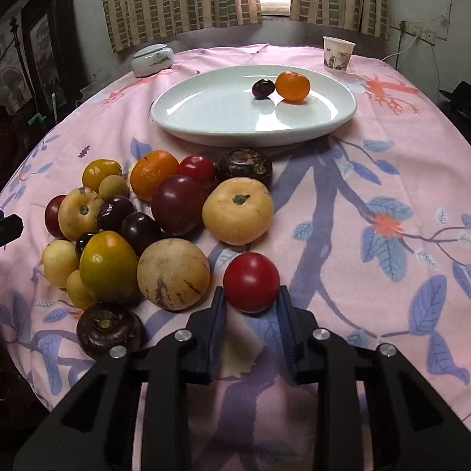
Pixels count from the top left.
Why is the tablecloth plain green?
The tablecloth isn't plain green; it's pink with a pattern of branches and leaves.

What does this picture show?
A black two-fingered gripper reaches toward a round red fruit beside a pile of mixed fruit on a cloth-covered table, with a plate holding two more pieces behind.

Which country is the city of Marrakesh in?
Morocco

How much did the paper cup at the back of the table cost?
The photo can't show what the cup cost, so I can't tell.

How wide should I open the fingers to get around the small red tomato at (251, 282) in cm?
About 2.9 centimetres

